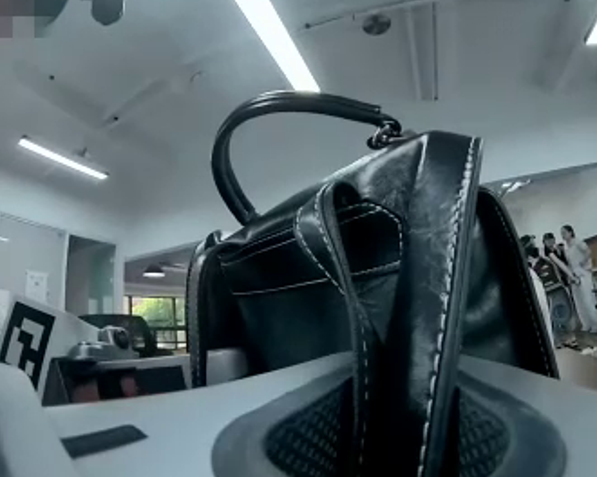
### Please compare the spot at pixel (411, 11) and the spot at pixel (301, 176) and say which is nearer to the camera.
spot at pixel (411, 11)

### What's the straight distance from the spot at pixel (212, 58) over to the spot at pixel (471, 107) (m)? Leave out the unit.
3.12

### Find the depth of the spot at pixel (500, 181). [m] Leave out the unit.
2.47

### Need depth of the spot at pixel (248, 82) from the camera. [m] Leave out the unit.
3.10

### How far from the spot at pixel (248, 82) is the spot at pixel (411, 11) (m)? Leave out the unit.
2.01

